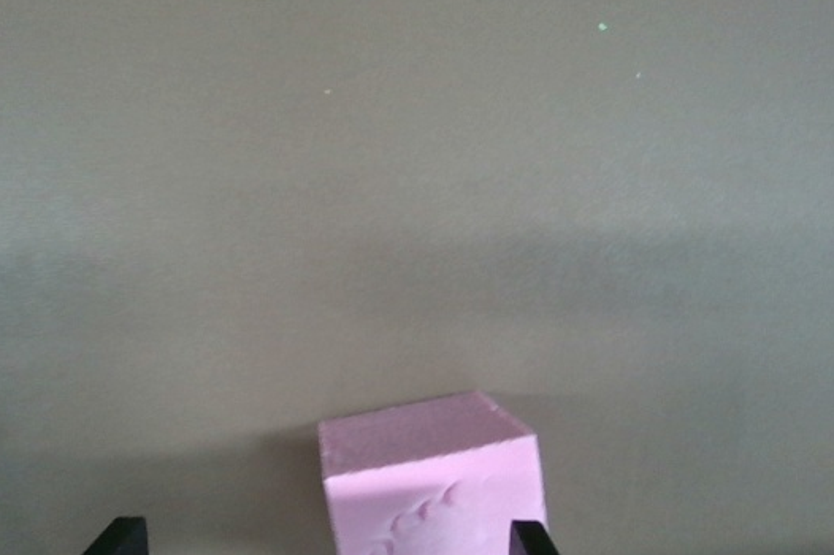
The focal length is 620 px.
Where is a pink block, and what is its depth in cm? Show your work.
Location: (430, 481)
Endpoints: (338, 550), (544, 511)
Apparent size = √((544 - 338)² + (550 - 511)²) = 210 px
Actual size ≈ 5.9 cm
Depth = focal length × actual size / apparent size = 620 × 5.9 / 210 = 17.4 cm
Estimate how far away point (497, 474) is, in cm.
17.2
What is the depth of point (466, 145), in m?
0.219
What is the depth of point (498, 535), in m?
0.174
